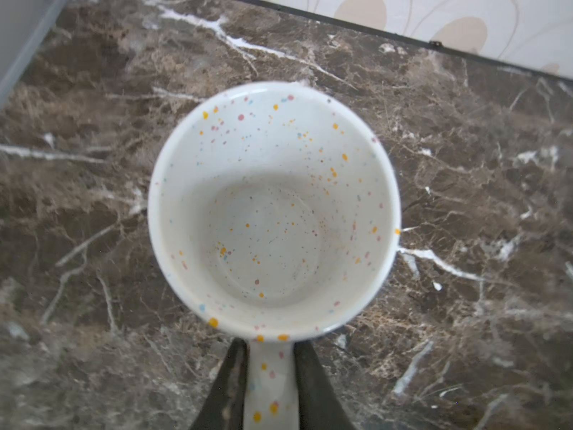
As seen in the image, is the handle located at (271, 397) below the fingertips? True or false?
True.
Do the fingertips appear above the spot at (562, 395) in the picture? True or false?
True.
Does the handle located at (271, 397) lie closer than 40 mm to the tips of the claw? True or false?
True.
